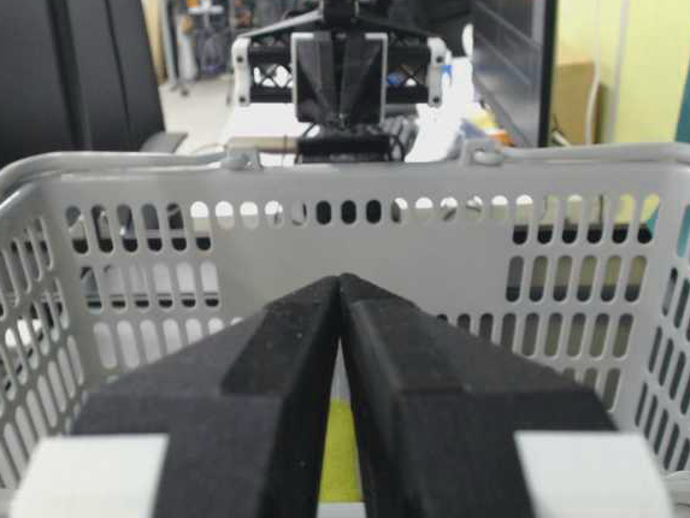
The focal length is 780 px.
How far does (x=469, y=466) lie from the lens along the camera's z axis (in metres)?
0.08

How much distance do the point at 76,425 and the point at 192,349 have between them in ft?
0.09

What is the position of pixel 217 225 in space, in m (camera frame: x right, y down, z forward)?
(-0.083, -0.022, 0.508)

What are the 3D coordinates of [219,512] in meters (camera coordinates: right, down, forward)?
(-0.012, 0.025, 0.075)

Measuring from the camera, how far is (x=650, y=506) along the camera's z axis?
0.260 feet

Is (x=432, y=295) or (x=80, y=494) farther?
(x=432, y=295)

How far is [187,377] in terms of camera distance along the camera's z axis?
94 millimetres

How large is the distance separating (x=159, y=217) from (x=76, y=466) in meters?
0.43

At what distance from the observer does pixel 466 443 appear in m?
0.08

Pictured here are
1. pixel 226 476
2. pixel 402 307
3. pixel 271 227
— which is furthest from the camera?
pixel 271 227

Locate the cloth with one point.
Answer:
(340, 451)

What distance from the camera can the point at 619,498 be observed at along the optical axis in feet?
0.26

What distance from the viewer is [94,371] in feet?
1.81

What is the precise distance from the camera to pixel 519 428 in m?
0.08

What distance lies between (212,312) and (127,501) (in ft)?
1.52

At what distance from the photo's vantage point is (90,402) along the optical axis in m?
0.09

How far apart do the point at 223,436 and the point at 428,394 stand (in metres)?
0.02

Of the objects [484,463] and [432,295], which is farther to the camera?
[432,295]
